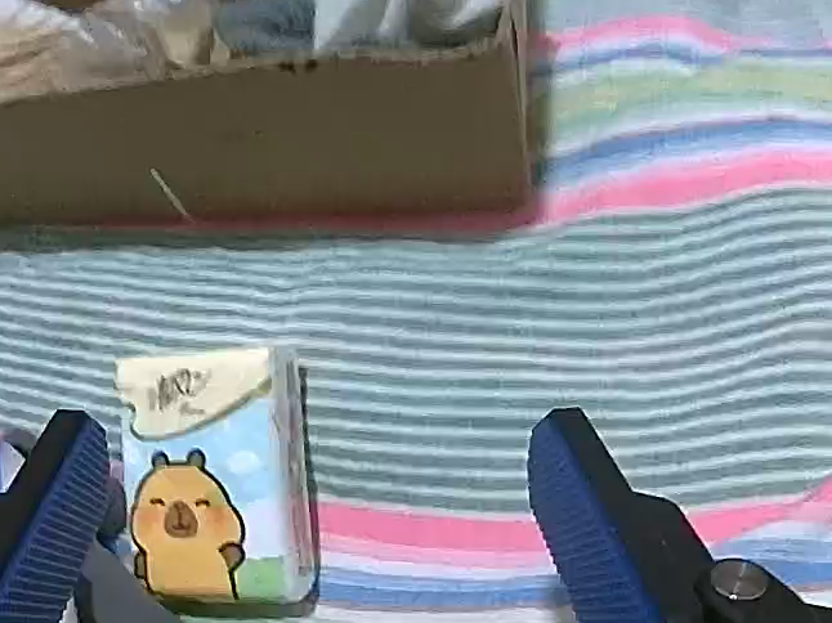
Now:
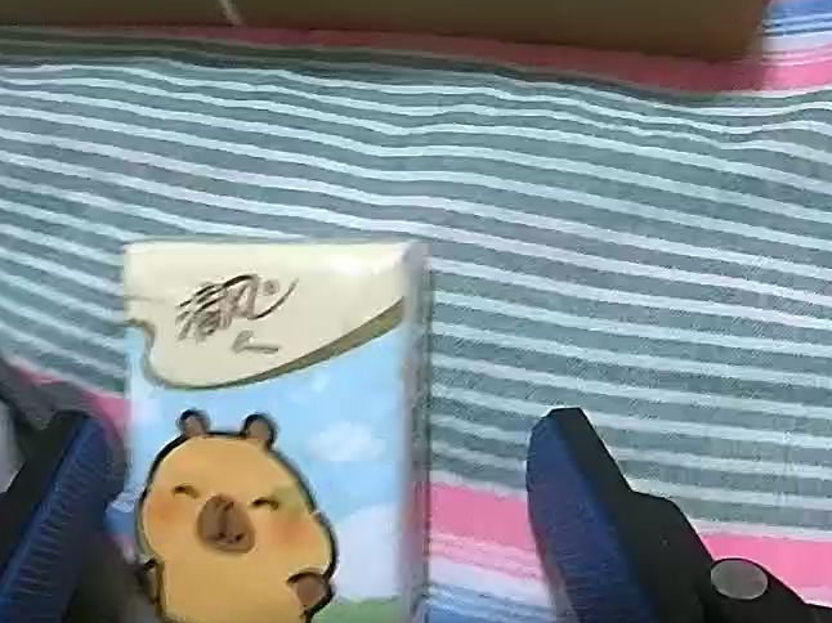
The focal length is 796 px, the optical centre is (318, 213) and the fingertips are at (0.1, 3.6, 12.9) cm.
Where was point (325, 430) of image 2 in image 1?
[231, 455]
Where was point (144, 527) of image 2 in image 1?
[134, 529]
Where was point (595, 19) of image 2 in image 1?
[410, 196]
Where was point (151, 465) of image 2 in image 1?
[136, 489]
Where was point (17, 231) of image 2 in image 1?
[52, 364]
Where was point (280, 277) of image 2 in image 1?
[202, 369]
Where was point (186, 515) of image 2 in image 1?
[158, 517]
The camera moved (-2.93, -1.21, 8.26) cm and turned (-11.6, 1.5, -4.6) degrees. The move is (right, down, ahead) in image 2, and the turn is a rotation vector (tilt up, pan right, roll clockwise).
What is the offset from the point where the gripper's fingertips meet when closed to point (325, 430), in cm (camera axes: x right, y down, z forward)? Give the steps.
Same point in image 1: (231, 455)
Lens distortion: small
Without the rotation = (231, 455) rotated by (11.6, -1.5, 4.6) degrees = (201, 279)
Parallax in y = 279 − 430 = -151 px
Pixels from centre = 279 − 213 = 66 px
Depth = (focal length × move down − pixels from centre × move ahead) / parallax = (796 × (-1.21) − 66 × 8.26) / (-151) = (-963.16 − 545.16) / (-151) = -1508.32 / (-151) = 10.0 cm
Right of the camera = (x − centre x) × depth / focal length = (325 − 318) × 10.0 / 796 = 0.1 cm
Down from the camera = (y − centre y) × depth / focal length = (430 − 213) × 10.0 / 796 = 2.7 cm
From the fingertips = (right, down, depth) − fingertips = (0.1, 2.7, 10.0) − (0.1, 3.6, 12.9) = (0.0, -0.9, -2.9) cm
Between the fingers? maybe
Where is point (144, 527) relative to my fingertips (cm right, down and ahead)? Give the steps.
Same point in image 1: (134, 529)
Lens distortion: noticeable, but triangulation still works here
Without the rotation = (134, 529) rotated by (11.6, -1.5, 4.6) degrees = (105, 340)
Parallax in y = 340 − 527 = -187 px
Pixels from centre = 340 − 213 = 127 px
Depth = (focal length × move down − pixels from centre × move ahead) / parallax = (796 × (-1.21) − 127 × 8.26) / (-187) = (-963.16 − 1049.02) / (-187) = -2012.18 / (-187) = 10.8 cm
Right of the camera ≈ -2.5 cm
Down from the camera ≈ 4.5 cm
From the fingertips = (right, down, depth) − fingertips = (-2.5, 4.5, 10.8) − (0.1, 3.6, 12.9) = (-2.6, 0.9, -2.1) cm
Between the fingers? maybe
